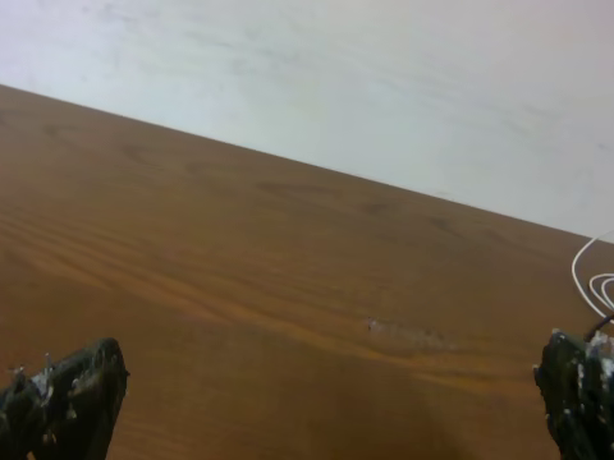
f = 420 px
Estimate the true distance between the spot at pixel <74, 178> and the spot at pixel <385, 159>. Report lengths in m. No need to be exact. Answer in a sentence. The segment joining the spot at pixel <74, 178> and the spot at pixel <385, 159> has a length of 0.40 meters.
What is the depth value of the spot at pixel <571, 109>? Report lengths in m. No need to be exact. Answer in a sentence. The spot at pixel <571, 109> sits 0.52 meters from the camera.
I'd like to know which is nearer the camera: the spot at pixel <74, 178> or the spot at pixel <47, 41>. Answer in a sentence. The nearer to the camera, of the spot at pixel <74, 178> and the spot at pixel <47, 41>, is the spot at pixel <74, 178>.
